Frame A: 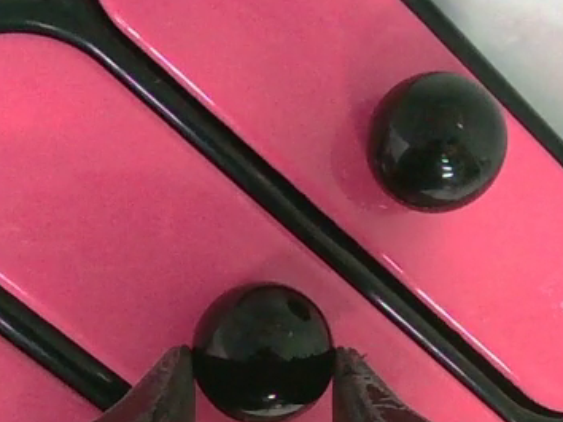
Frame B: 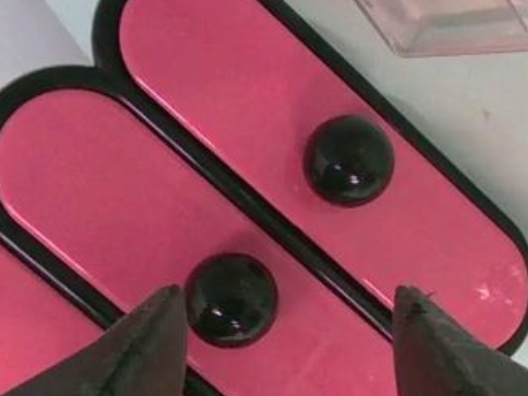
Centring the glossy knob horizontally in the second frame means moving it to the left.
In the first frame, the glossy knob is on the right.
